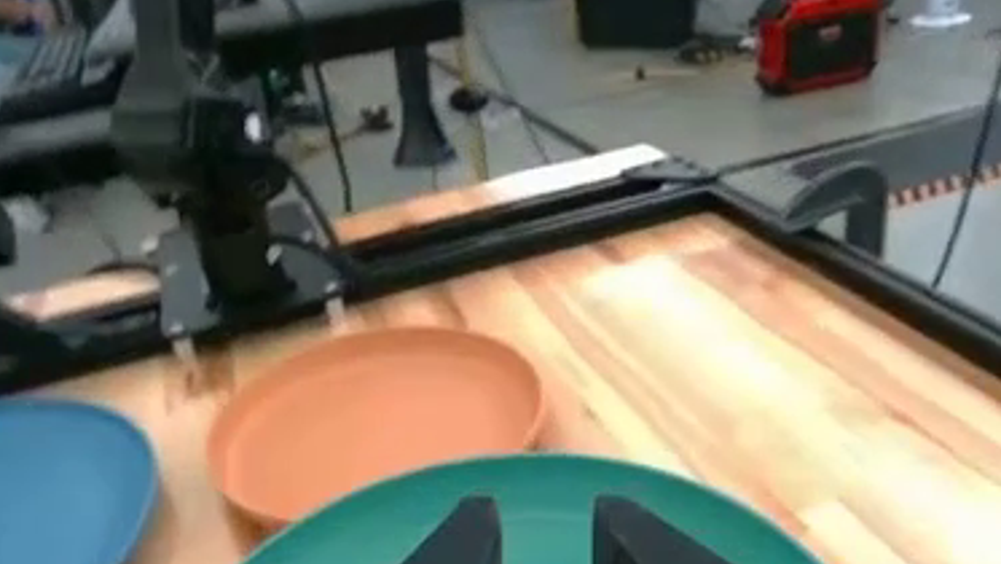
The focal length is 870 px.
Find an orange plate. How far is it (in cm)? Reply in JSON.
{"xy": [393, 401], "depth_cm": 51.6}
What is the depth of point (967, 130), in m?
2.968
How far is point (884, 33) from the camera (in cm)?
405.5
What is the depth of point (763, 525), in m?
0.344
